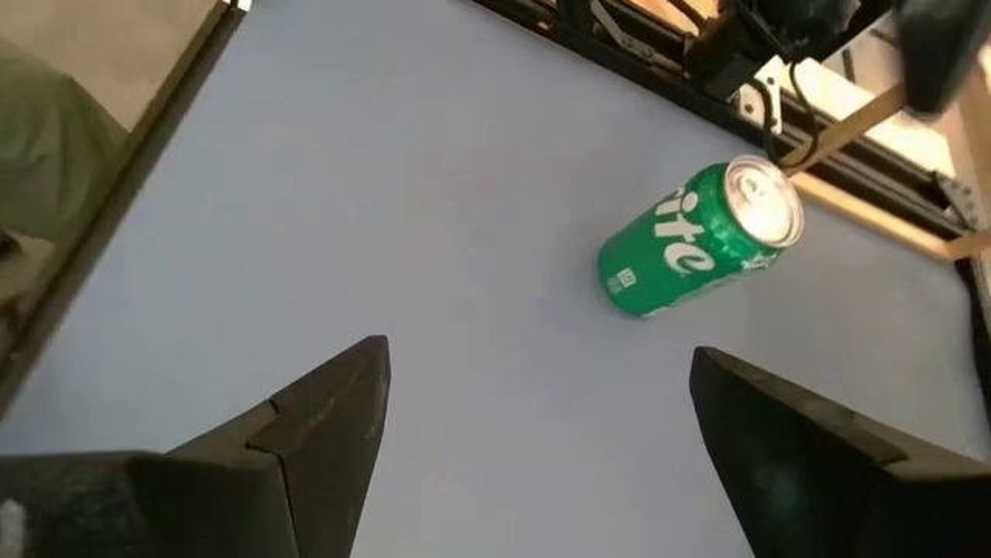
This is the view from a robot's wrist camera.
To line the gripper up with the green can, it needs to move 4.1 inches to the right.
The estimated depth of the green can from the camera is 10.5 inches.
